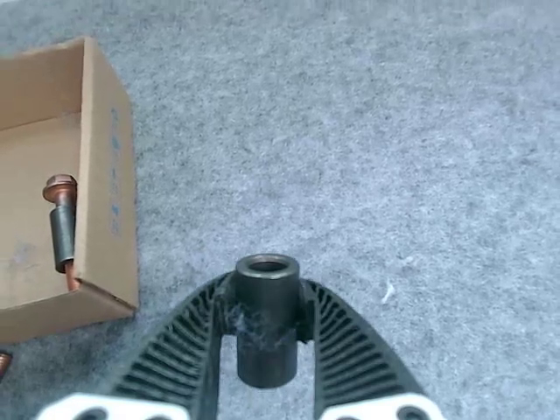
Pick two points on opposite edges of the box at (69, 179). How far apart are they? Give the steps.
Physical size ≈ 16.4 cm
Opposite edges: (69, 42), (69, 329)
Size in the image = 329 − 42 = 287 px
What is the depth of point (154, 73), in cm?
28.5
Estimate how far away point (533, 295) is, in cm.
19.0
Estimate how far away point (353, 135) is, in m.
0.243
